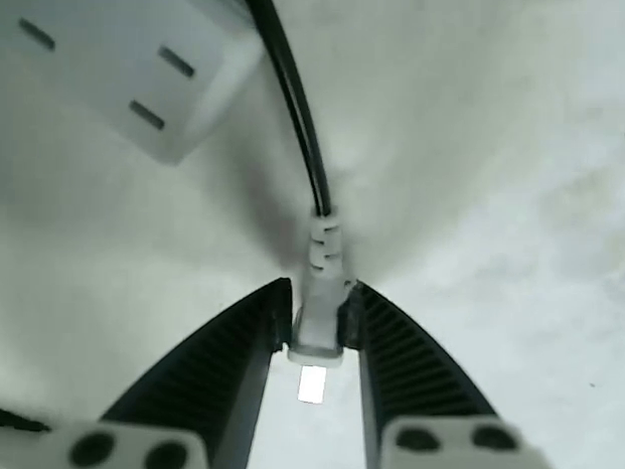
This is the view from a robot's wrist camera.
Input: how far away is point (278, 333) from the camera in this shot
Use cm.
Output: 12.0 cm
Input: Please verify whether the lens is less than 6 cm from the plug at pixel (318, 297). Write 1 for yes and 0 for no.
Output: 0
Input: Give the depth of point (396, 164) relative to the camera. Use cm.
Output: 10.5 cm
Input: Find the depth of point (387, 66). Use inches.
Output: 3.7 in
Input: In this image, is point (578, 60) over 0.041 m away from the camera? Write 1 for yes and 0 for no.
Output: 1
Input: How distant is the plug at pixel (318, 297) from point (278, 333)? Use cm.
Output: 1.4 cm
